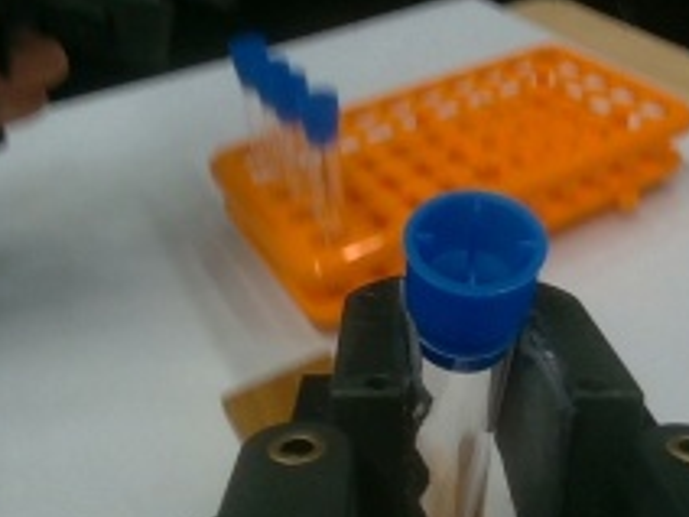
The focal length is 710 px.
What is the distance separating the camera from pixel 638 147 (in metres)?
0.364

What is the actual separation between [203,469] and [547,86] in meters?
0.292

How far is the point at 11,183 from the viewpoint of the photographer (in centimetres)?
47.9

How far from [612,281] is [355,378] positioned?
30.5 cm

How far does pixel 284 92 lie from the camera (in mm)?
289

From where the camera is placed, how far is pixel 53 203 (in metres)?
0.455

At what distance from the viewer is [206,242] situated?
0.406m

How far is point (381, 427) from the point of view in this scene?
0.071m

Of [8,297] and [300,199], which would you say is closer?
[300,199]

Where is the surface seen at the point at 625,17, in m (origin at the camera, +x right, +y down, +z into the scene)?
(0.650, -0.554, 1.624)

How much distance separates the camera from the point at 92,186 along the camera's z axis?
46.7 cm

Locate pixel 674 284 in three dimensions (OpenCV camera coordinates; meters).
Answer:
(0.164, 0.013, 0.340)

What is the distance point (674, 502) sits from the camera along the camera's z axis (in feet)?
0.187

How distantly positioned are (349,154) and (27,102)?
0.502ft

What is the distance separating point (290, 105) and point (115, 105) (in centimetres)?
31.4

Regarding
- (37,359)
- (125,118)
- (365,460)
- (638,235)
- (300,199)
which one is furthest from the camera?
(125,118)

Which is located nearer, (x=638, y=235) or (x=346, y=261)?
(x=346, y=261)

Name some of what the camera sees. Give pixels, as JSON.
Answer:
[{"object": "clear blue-capped tube", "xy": [472, 320]}]
